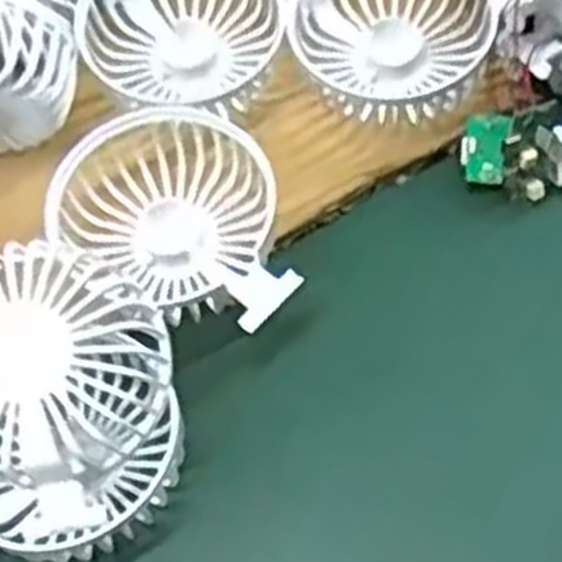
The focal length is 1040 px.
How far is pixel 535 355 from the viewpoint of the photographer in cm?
41.2

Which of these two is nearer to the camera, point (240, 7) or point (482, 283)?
point (482, 283)

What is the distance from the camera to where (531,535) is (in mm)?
372

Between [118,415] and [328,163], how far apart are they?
0.155 metres

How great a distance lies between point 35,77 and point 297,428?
179mm

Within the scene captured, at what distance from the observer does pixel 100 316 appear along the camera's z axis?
36.6 centimetres

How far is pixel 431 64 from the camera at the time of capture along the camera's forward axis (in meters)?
0.470

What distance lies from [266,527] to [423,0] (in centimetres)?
25.1

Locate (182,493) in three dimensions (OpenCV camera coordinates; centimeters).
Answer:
(-3.7, 8.0, 39.0)

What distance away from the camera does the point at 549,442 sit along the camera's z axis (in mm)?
391

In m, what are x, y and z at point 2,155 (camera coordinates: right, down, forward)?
(-0.122, -0.055, 0.473)

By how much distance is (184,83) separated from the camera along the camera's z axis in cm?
48.5

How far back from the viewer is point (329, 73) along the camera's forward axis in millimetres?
473

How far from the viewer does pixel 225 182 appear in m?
0.452

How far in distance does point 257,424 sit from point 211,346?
0.038 meters

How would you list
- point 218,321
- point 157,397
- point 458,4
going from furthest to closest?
point 458,4 → point 218,321 → point 157,397

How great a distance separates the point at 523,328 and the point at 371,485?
0.091 meters

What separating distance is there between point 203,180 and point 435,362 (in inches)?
4.97

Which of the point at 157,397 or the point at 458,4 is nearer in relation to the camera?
the point at 157,397

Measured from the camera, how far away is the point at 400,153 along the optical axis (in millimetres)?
463

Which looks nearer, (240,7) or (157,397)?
(157,397)

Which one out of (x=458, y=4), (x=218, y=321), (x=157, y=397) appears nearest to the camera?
(x=157, y=397)

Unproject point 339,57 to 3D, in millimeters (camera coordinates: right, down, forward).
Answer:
(27, -100, 480)
